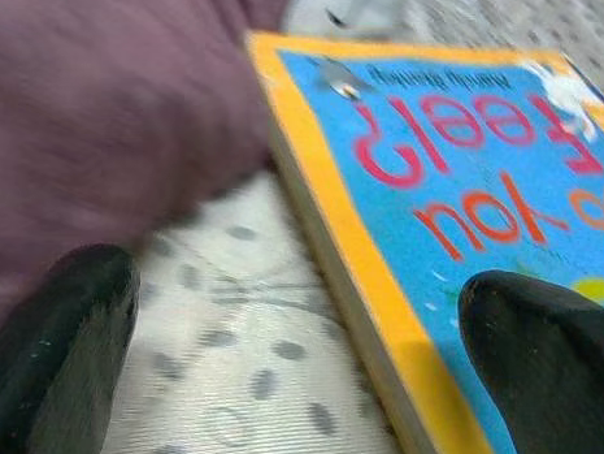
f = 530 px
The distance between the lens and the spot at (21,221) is 8.0 centimetres.
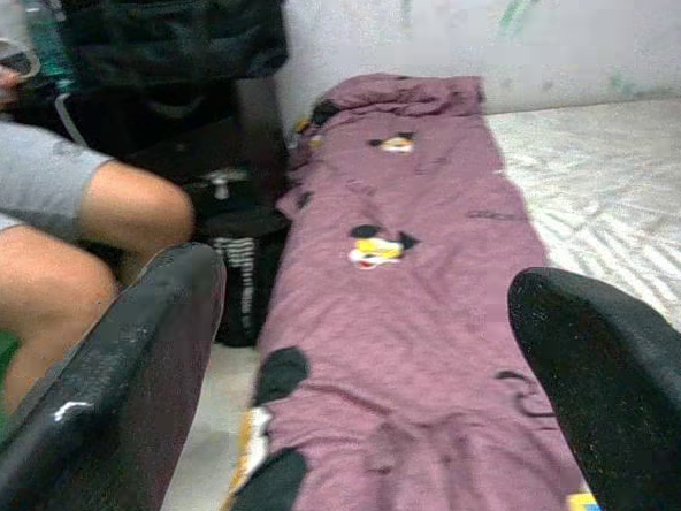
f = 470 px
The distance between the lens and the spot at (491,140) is 112.4 centimetres.
